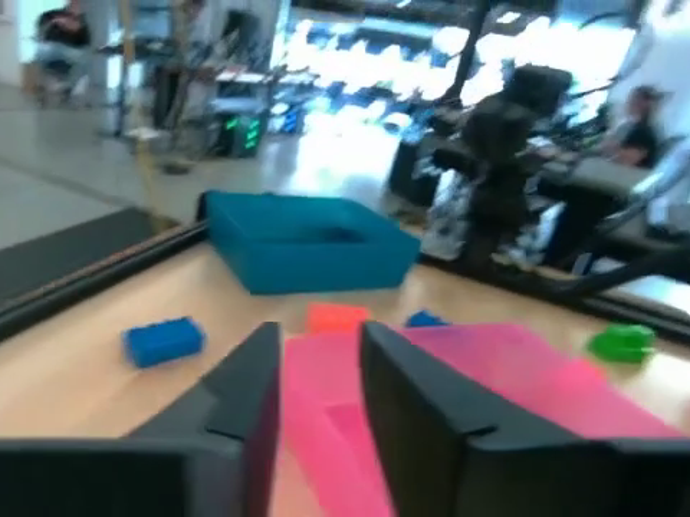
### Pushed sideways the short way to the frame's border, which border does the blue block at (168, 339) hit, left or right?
left

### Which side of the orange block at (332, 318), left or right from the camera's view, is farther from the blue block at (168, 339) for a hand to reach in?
right

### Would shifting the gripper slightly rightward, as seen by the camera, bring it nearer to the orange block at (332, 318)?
yes

